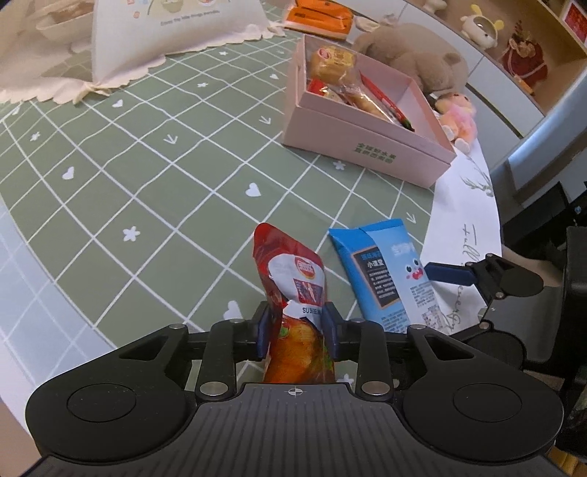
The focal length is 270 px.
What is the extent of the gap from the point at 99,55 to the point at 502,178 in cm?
333.3

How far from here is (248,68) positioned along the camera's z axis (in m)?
0.34

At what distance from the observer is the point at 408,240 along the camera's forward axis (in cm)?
25.1

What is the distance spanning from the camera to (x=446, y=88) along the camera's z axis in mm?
429

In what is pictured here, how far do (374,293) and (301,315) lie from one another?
0.10 meters

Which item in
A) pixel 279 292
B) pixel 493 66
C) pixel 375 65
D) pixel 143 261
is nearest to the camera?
pixel 279 292

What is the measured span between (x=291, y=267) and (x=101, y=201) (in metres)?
0.17

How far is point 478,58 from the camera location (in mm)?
816

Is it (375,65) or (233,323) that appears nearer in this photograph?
(233,323)

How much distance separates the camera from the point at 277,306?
133mm

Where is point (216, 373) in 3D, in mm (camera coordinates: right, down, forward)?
(-21, 36, 67)

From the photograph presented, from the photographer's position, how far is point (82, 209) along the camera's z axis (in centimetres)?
17.6

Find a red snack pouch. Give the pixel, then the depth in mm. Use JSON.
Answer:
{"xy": [293, 282], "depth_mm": 140}

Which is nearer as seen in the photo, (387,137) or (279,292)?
(279,292)

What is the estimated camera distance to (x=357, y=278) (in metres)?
0.22

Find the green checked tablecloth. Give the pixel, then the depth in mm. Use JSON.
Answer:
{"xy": [146, 176], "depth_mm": 209}

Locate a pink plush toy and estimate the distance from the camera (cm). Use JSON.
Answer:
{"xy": [458, 113], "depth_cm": 42.6}

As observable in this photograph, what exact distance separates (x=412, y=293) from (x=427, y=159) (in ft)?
0.53

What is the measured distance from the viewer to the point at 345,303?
214 mm

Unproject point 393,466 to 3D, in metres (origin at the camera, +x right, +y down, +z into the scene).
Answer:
(0.018, 0.042, 0.036)
